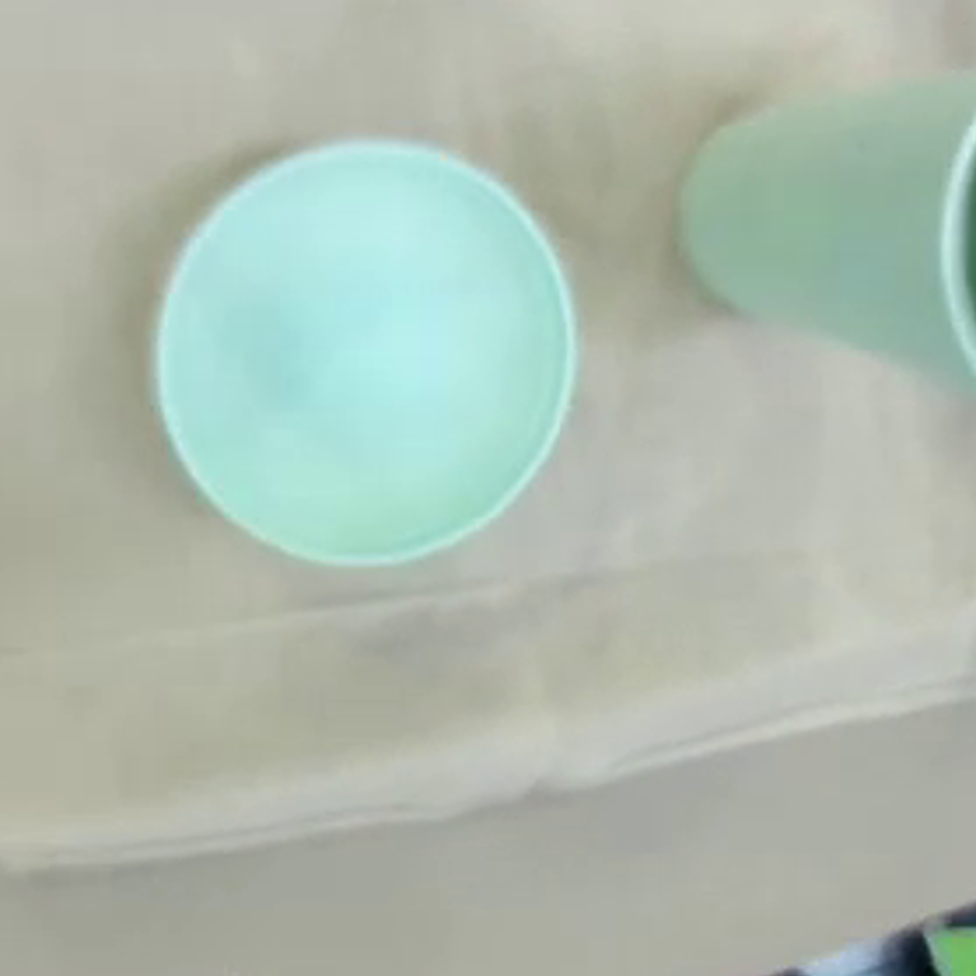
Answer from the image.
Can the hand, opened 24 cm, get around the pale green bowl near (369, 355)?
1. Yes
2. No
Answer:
1. Yes
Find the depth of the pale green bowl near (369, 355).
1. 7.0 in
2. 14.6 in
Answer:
2. 14.6 in
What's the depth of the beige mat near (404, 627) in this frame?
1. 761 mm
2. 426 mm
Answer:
2. 426 mm
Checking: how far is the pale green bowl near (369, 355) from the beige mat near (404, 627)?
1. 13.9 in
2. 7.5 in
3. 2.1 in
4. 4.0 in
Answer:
4. 4.0 in
